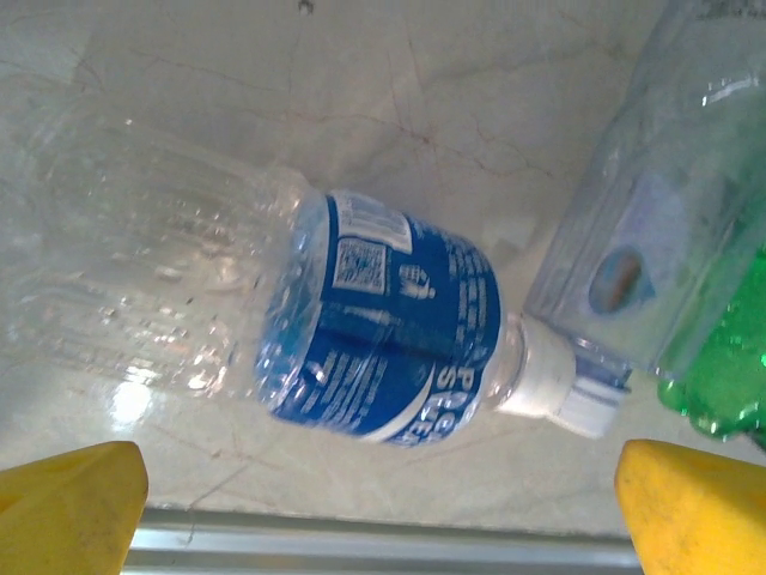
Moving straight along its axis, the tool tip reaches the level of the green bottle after 0.07 m.
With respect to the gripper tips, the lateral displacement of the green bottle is 0.13 m right.
